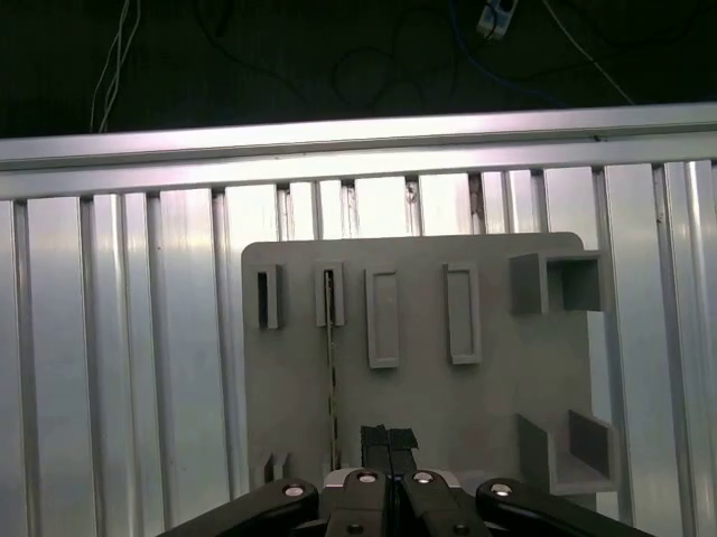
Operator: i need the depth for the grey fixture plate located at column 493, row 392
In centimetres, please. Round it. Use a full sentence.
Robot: Relative to the camera, the grey fixture plate located at column 493, row 392 sits at a depth of 26 centimetres.
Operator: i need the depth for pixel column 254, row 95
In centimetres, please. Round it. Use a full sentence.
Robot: Relative to the camera, pixel column 254, row 95 sits at a depth of 111 centimetres.
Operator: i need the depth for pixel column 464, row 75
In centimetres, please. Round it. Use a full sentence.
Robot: Relative to the camera, pixel column 464, row 75 sits at a depth of 113 centimetres.
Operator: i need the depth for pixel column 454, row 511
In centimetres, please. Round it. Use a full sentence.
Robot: Relative to the camera, pixel column 454, row 511 sits at a depth of 10 centimetres.
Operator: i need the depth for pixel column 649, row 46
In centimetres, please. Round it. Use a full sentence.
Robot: Relative to the camera, pixel column 649, row 46 sits at a depth of 115 centimetres.
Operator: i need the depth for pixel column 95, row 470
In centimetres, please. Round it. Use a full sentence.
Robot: Relative to the camera, pixel column 95, row 470 sits at a depth of 26 centimetres.
